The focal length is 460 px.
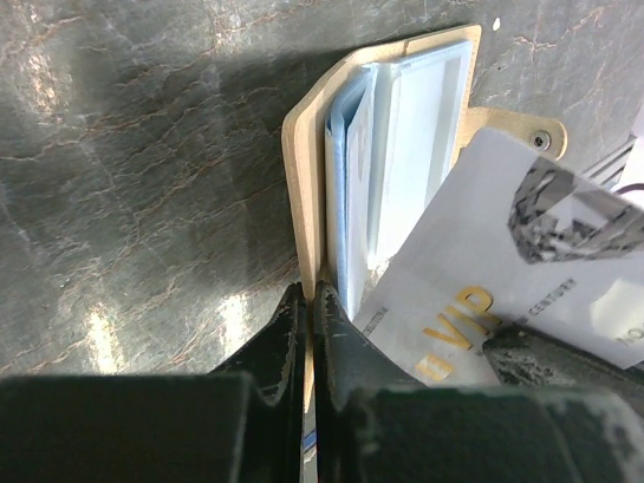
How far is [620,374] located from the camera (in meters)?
0.100

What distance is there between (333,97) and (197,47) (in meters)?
0.038

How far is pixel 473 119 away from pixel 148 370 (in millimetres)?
191

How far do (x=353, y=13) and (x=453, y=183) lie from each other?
0.088 metres

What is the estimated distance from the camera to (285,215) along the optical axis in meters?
0.173

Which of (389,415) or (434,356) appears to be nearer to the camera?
(389,415)

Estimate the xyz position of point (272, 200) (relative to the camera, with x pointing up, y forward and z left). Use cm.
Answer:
(1.5, 16.4, 1.8)

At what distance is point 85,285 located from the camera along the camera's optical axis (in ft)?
0.410

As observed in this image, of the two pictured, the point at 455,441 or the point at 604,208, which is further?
the point at 604,208

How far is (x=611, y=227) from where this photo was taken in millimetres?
84

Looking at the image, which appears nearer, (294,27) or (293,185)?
(293,185)

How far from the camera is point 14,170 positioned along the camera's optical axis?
0.330 feet

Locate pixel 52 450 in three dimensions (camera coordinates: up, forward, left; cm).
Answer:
(-1.4, 3.0, 1.8)

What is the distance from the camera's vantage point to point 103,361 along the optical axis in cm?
14.0

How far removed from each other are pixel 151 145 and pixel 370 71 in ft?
0.267

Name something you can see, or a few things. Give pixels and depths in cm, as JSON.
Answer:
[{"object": "bench", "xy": [109, 128], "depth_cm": 11.2}, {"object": "white credit card", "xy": [546, 255], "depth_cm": 9.3}]

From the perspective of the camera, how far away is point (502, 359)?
0.108 m

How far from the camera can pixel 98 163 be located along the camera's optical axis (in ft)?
0.373
